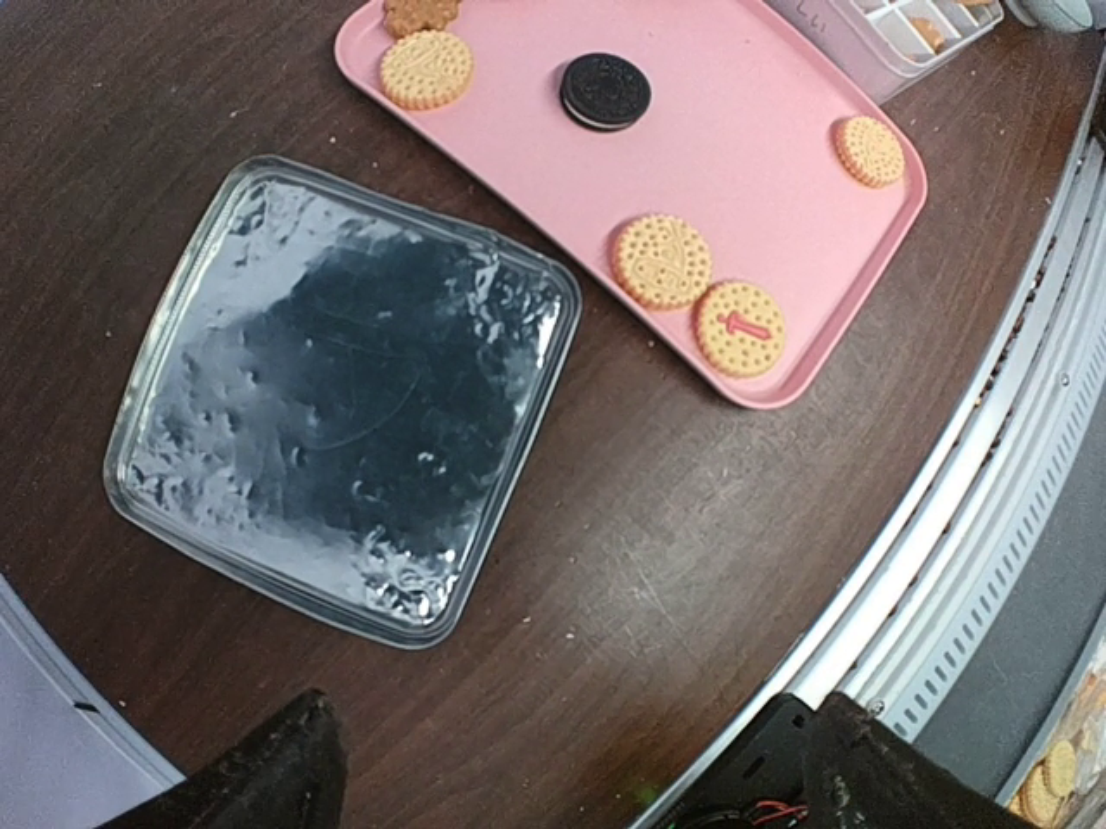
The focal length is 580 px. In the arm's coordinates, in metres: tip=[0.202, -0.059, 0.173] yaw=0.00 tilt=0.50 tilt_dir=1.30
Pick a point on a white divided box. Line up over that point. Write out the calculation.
White divided box: pixel (873, 38)
Going straight down, the gripper lands at: (521, 570)
Gap right in the image ≈ 0.190 m
Gap up in the image ≈ 0.290 m
Image right, in the arm's axes = (cos(yaw), sin(yaw)) = (cos(0.00), sin(0.00)) = (1.000, 0.000)
Image up, in the arm's axes = (-sin(yaw), cos(yaw)) = (0.000, 1.000)
Move = gap right × image right + gap up × image up = 0.190 × (1.000, 0.000) + 0.290 × (0.000, 1.000) = (0.190, 0.290) m
Target = tip + move = (0.202, -0.059) + (0.190, 0.290) = (0.392, 0.231) m
Distance to move = √(0.190² + 0.290²) = 0.347 m
Already lined up (within 0.02 m)? 0.347 ≥ 0.02, so no
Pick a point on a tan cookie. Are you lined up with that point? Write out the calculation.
Tan cookie: pixel (738, 318)
Going straight down, the gripper lands at: (521, 570)
Gap right in the image ≈ 0.103 m
Gap up in the image ≈ 0.119 m
Image right, in the arm's axes = (cos(yaw), sin(yaw)) = (cos(0.00), sin(0.00)) = (1.000, 0.000)
Image up, in the arm's axes = (-sin(yaw), cos(yaw)) = (0.000, 1.000)
Move = gap right × image right + gap up × image up = 0.103 × (1.000, 0.000) + 0.119 × (0.000, 1.000) = (0.103, 0.119) m
Target = tip + move = (0.202, -0.059) + (0.103, 0.119) = (0.305, 0.060) m
Distance to move = √(0.103² + 0.119²) = 0.157 m
Lined up (within 0.02 m)? 0.157 ≥ 0.02, so no
